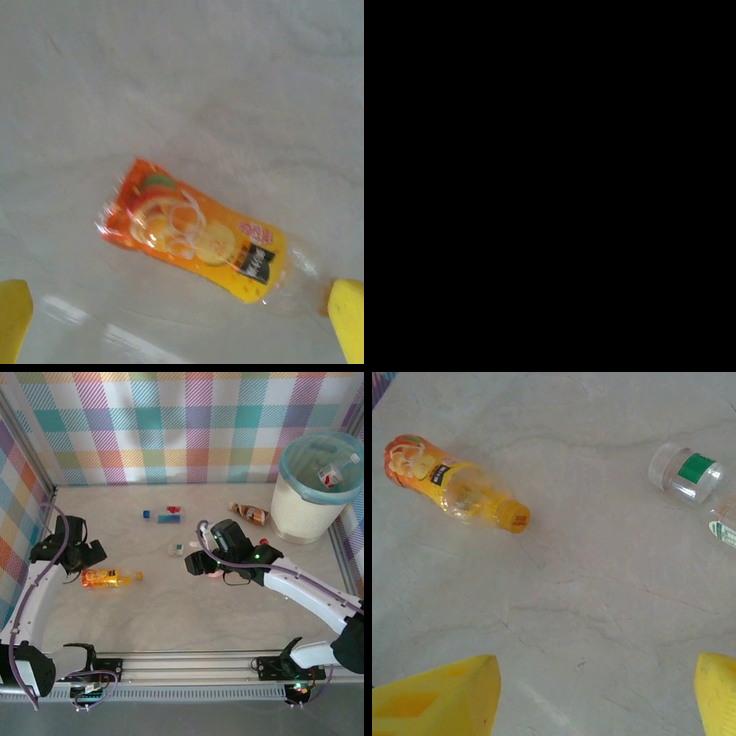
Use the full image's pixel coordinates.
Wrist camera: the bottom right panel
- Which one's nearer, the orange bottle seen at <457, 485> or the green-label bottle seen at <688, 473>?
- the green-label bottle
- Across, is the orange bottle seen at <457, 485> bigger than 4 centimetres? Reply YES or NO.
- YES
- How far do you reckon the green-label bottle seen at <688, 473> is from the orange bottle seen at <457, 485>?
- about 22.4 centimetres
